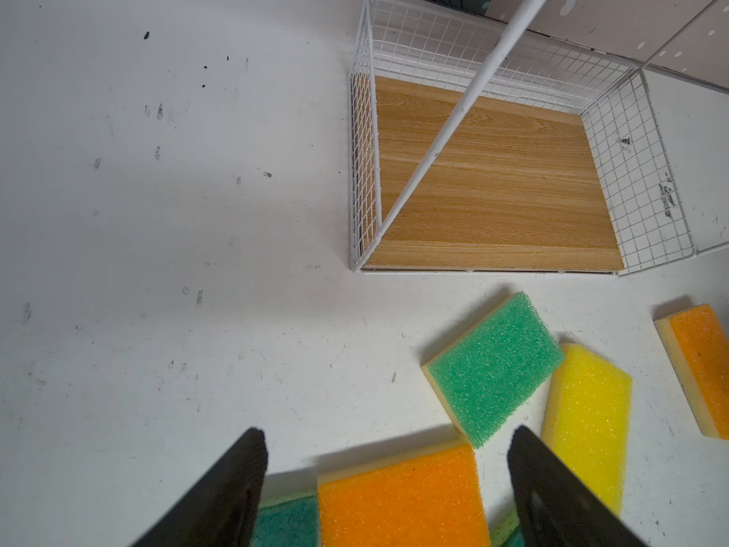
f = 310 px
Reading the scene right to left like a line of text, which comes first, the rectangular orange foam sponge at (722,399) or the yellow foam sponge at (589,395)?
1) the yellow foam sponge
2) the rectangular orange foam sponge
2)
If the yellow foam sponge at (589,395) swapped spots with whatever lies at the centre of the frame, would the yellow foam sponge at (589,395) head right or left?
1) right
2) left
2)
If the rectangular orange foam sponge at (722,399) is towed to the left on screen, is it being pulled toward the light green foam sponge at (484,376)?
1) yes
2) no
1)
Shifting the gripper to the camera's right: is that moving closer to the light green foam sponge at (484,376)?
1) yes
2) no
1)
